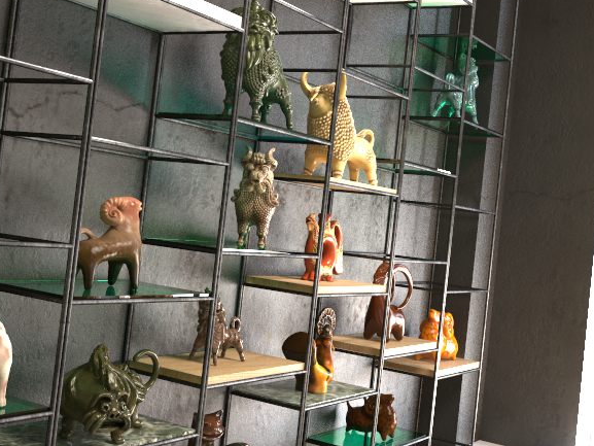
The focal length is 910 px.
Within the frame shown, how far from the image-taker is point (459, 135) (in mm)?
3537

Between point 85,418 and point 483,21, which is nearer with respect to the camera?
point 85,418

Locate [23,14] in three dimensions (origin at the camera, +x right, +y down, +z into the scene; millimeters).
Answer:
(-611, -464, 2008)

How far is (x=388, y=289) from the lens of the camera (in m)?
3.12

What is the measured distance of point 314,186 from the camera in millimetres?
3143

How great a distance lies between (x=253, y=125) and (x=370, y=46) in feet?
3.97

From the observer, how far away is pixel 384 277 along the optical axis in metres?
3.31

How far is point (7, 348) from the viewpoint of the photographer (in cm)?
178

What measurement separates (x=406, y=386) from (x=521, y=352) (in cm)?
61

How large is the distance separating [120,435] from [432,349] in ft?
5.58

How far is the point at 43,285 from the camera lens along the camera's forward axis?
2.01 m

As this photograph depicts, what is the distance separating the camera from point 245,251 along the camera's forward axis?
238cm

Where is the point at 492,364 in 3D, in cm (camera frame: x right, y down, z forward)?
(91, 65, 428)

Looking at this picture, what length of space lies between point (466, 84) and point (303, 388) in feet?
4.86

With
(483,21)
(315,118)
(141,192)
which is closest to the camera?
(141,192)

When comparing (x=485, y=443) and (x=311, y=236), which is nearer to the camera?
(x=311, y=236)

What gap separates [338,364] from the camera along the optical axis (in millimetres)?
3434

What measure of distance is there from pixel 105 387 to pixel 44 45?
79cm

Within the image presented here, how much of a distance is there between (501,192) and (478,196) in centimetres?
27

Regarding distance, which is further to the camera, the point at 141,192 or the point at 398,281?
the point at 398,281

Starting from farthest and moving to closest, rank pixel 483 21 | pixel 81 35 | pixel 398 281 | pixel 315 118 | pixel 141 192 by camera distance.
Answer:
pixel 483 21 → pixel 398 281 → pixel 315 118 → pixel 141 192 → pixel 81 35

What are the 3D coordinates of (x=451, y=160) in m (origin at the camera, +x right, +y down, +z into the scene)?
(0.70, -0.29, 4.12)

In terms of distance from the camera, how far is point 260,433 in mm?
3022
